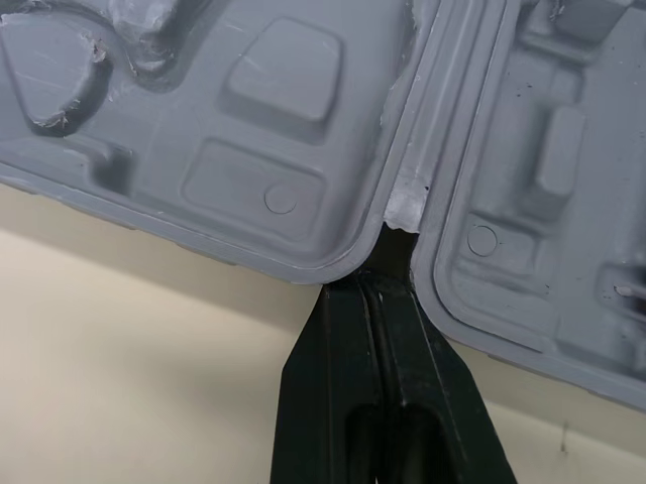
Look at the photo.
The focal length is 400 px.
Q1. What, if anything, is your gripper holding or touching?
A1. The tips of my dark gripper are at the edge of a grey molded plastic piece, apparently touching it.

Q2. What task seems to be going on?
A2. Handling a grey molded plastic case

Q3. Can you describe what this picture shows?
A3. A dark gripper reaches toward the gap between two halves of a grey molded plastic piece with recessed shapes, lying on a pale cream surface.

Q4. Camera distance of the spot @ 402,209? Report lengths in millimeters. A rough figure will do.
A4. 81

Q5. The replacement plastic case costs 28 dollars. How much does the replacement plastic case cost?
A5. It costs 28 dollars.

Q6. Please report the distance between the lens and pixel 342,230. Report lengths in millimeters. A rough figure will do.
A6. 94

